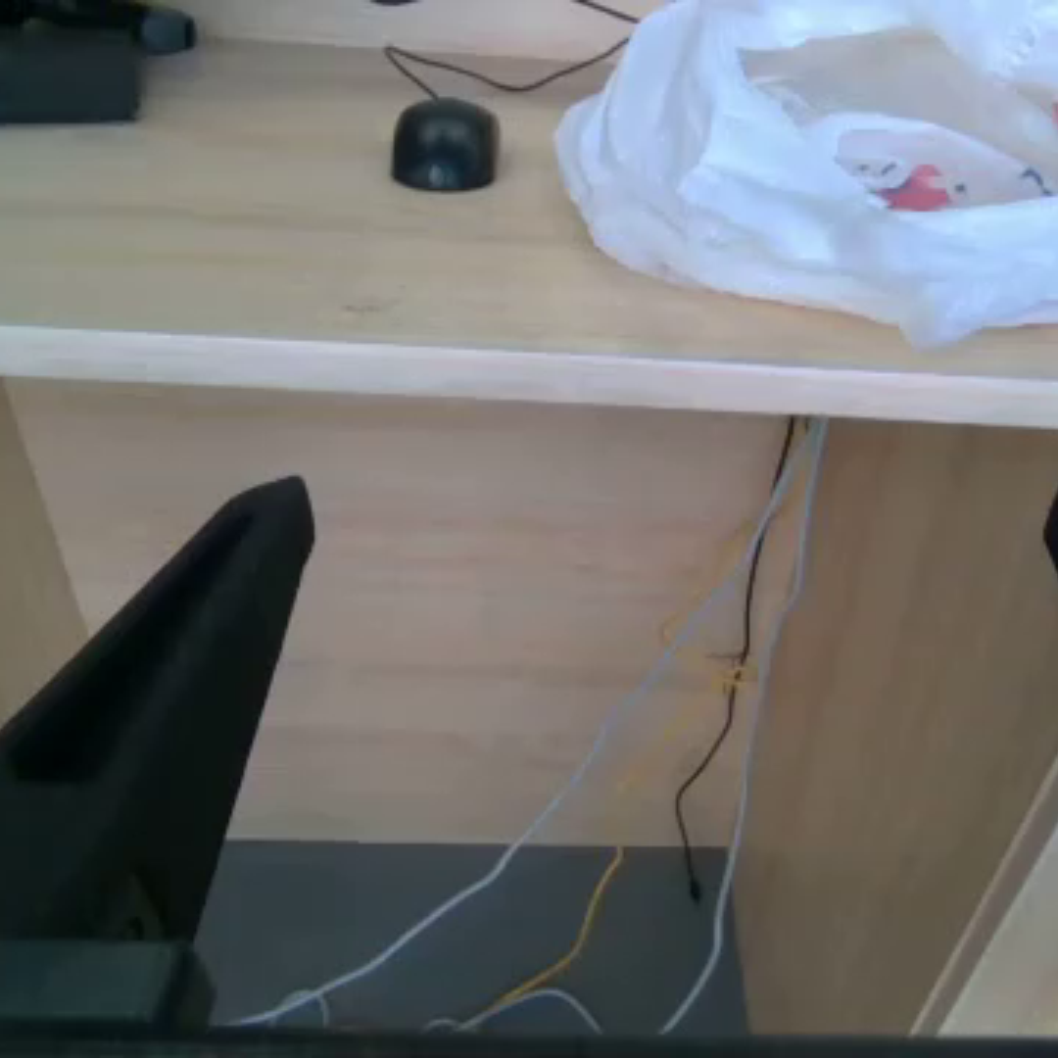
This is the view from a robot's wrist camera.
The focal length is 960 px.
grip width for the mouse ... 1.9 in
